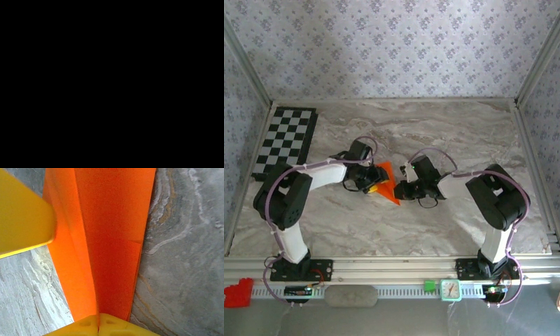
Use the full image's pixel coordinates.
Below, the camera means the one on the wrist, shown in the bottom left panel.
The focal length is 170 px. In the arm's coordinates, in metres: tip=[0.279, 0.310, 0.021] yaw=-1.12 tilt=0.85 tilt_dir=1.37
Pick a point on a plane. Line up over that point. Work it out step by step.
Plane: pixel (109, 221)
Spot straight below the gripper: (104, 320)
Offset right in the image ≈ 0.010 m
Offset up in the image ≈ 0.055 m
Image right, in the arm's axes = (cos(yaw), sin(yaw)) = (cos(-1.12), sin(-1.12)) = (0.436, -0.900)
Image up, in the arm's axes = (-sin(yaw), cos(yaw)) = (0.900, 0.436)
Move = offset right × image right + offset up × image up = 0.010 × (0.436, -0.900) + 0.055 × (0.900, 0.436) = (0.054, 0.015) m
Target = tip + move = (0.279, 0.310) + (0.054, 0.015) = (0.333, 0.325) m
Length of the move = √(0.054² + 0.015²) = 0.056 m
Lined up before the move (within 0.02 m)? 0.056 ≥ 0.02, so no
